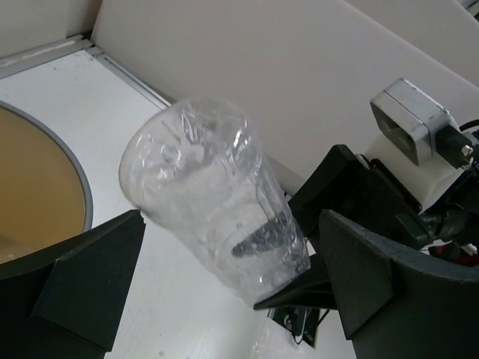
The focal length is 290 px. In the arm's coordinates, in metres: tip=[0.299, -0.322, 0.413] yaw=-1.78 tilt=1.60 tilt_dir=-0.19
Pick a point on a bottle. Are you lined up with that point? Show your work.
Bottle: at (195, 171)
Spot straight below the gripper: (216, 229)
Gap right in the image ≈ -0.023 m
Gap up in the image ≈ 0.016 m
Image right, in the arm's axes = (cos(yaw), sin(yaw)) = (cos(-1.78), sin(-1.78)) = (-0.208, -0.978)
Image up, in the arm's axes = (-sin(yaw), cos(yaw)) = (0.978, -0.208)
Move = gap right · image right + gap up · image up = -0.023 · (-0.208, -0.978) + 0.016 · (0.978, -0.208) = (0.020, 0.019) m
New position = tip + move = (0.299, -0.322) + (0.020, 0.019) = (0.319, -0.303) m
Length of the move = √(0.020² + 0.019²) = 0.028 m
Lined up (within 0.02 m)? 0.028 ≥ 0.02, so no
